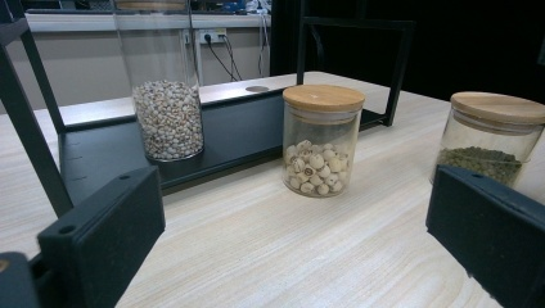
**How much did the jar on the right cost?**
Can't tell from the photo.

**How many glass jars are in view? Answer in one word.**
Three

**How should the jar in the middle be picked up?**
Grip it gently around its glass sides and keep it upright, rather than lifting it by the lid.

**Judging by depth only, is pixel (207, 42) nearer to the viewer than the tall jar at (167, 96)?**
No

